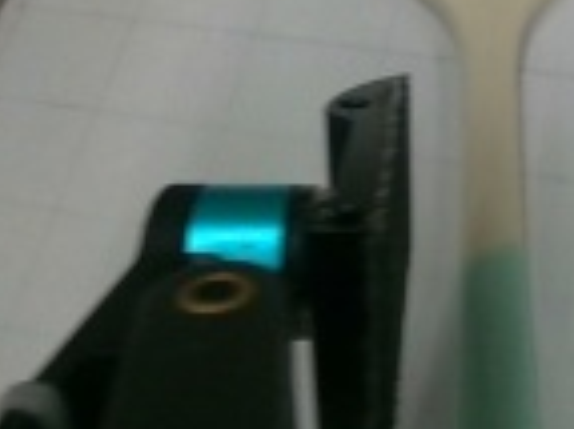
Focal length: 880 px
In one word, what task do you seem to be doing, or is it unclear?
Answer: Unclear
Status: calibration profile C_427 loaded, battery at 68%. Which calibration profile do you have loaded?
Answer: The loaded calibration profile is C_427.
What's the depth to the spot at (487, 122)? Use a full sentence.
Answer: The distance from the camera to the spot at (487, 122) is 0.143m.
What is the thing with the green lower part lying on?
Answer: It is lying on a pale surface with faint grid lines.
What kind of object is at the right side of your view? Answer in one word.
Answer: Utensil
